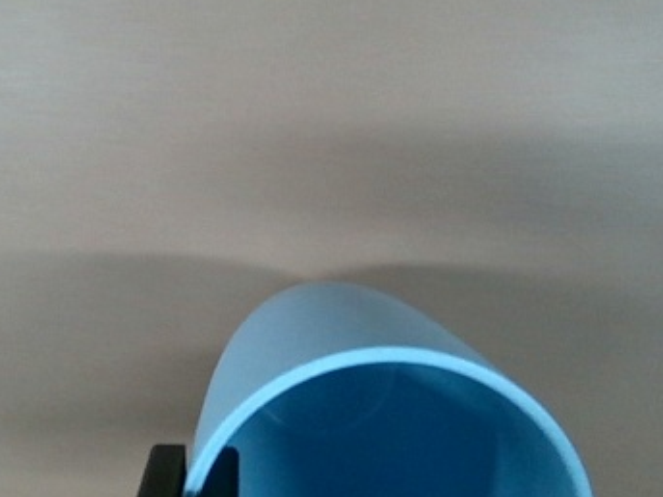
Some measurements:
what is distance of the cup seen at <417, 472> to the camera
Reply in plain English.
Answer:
Approximately 21.2 cm.
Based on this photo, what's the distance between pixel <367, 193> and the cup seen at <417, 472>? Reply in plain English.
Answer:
Just about 9.3 cm.
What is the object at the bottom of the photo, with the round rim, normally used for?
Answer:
Holding drinks
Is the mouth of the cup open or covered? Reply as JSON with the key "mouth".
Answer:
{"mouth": "open"}
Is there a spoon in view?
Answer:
No, there isn't.
